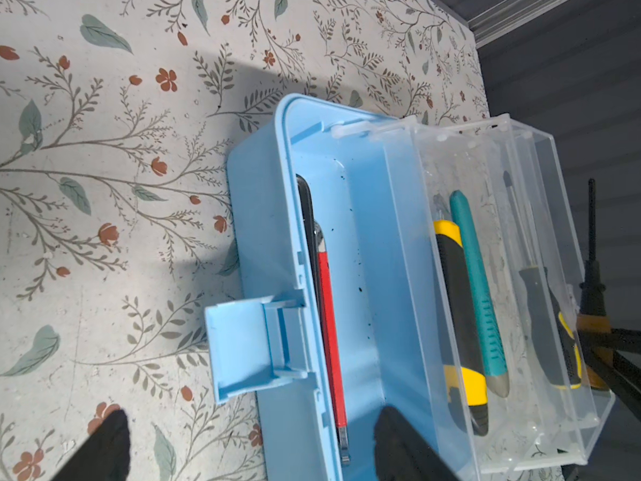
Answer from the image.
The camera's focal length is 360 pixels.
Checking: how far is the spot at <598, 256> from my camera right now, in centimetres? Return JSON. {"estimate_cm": 66.3}
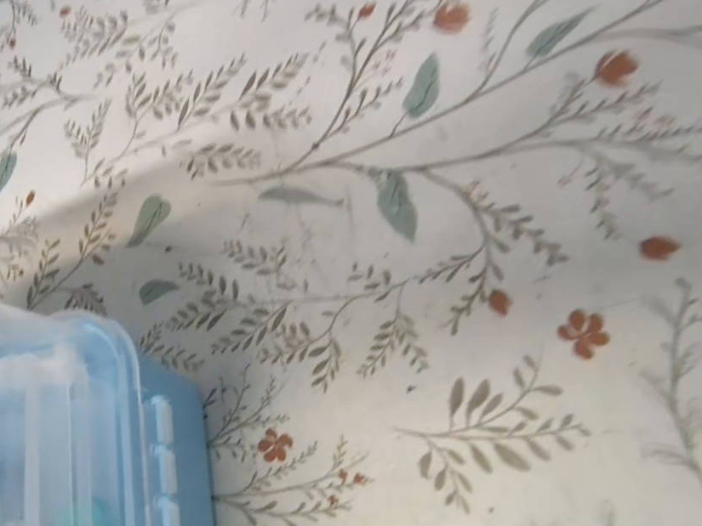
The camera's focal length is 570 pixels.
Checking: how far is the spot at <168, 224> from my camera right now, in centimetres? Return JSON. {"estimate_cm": 29.2}
